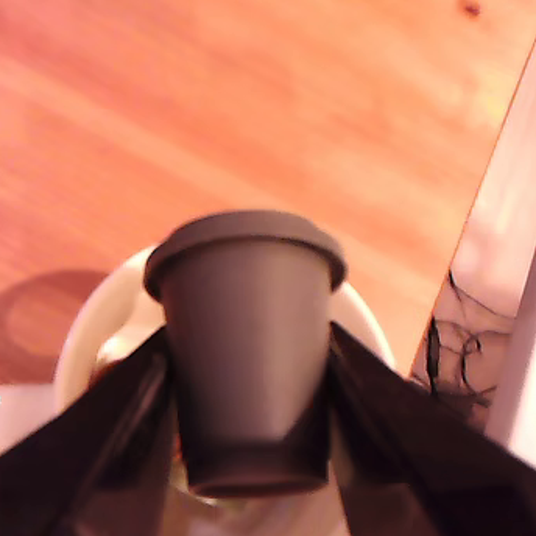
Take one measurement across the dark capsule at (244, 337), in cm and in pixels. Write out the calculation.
Actual span ≈ 4.4 cm
Edges: (244, 211), (244, 497)
Apparent span = 497 − 211 = 286 px
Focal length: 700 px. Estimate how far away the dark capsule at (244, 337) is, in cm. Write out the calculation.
Distance = focal length × actual span / apparent span = 700 × 4.4 / 286 = 10.8 cm
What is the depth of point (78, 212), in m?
0.26
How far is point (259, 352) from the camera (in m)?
0.11
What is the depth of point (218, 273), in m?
0.11
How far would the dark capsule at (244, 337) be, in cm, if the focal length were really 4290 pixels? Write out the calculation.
Distance = focal length × actual span / apparent span = 4290 × 4.4 / 286 = 66.0 cm
